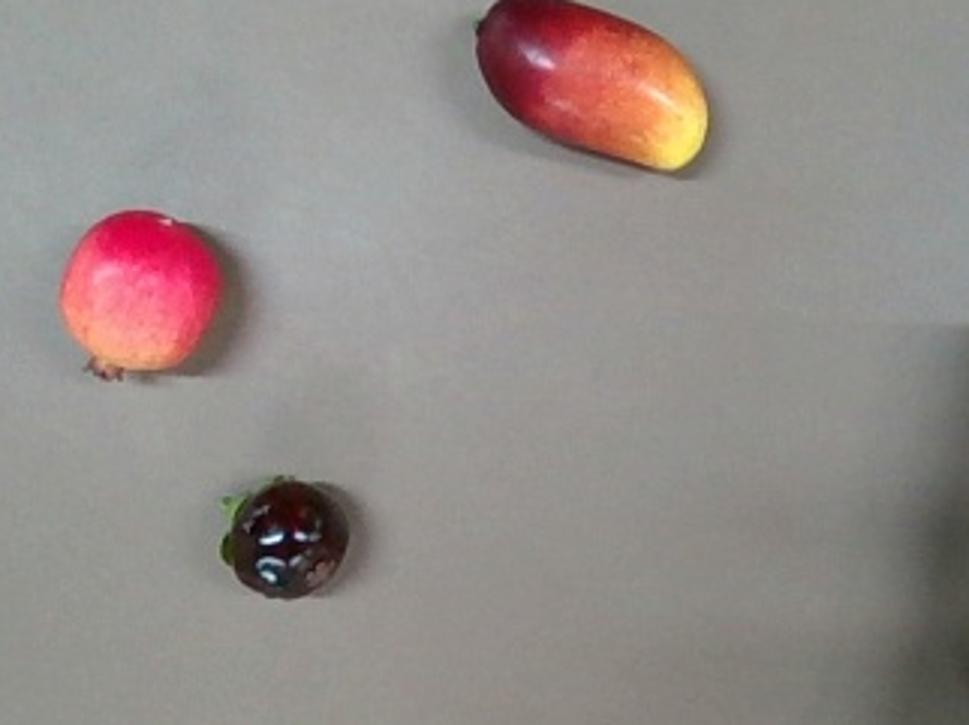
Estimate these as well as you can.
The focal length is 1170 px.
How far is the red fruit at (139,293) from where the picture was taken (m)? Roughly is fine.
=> roughly 0.55 m
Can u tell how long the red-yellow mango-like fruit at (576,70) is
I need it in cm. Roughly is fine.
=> roughly 12 cm
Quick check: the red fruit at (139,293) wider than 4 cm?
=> yes
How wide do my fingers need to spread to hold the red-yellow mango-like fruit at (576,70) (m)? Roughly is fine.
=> roughly 0.06 m
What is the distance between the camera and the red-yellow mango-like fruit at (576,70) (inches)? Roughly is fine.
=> roughly 22 in
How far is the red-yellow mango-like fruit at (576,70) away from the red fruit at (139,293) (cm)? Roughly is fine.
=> roughly 23 cm
